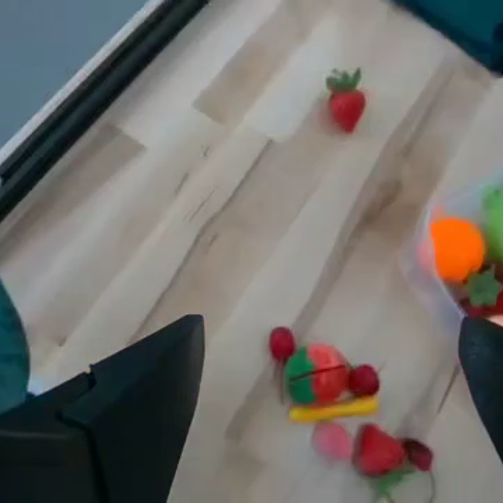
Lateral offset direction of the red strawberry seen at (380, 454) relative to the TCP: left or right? Right.
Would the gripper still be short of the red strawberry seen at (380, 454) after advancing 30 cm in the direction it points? Nope.
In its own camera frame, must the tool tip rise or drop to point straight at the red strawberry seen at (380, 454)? Down.
